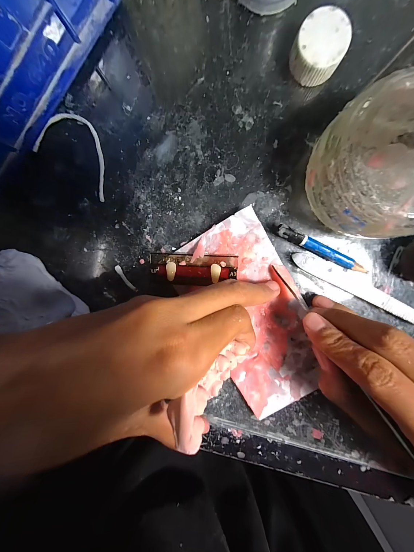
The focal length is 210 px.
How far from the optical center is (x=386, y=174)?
0.10 metres

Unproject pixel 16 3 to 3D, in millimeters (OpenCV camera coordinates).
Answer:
(-89, -127, 101)

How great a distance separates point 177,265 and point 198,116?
98mm

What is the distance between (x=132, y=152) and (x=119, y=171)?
0.051 ft

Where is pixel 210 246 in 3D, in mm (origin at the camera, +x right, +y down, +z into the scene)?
(2, -21, 149)

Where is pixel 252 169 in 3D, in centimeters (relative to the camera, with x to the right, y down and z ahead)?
(3.0, -7.1, 14.4)

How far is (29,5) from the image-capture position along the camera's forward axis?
10.5 centimetres

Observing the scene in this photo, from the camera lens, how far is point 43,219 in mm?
160

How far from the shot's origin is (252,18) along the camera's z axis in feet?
0.43

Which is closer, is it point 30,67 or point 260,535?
point 30,67

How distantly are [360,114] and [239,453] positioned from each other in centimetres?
24.4

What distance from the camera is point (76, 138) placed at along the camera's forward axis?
0.14m

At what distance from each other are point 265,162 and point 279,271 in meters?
0.07

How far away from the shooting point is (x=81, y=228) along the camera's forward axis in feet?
0.51

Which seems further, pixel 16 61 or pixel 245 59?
pixel 245 59

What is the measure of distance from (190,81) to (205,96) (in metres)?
0.01

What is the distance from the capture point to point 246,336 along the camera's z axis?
0.12 metres

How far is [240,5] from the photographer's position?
0.422 feet

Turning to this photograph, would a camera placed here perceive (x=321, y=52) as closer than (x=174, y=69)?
Yes

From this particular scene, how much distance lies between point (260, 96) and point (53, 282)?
186mm

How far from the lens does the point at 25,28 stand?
10.9cm
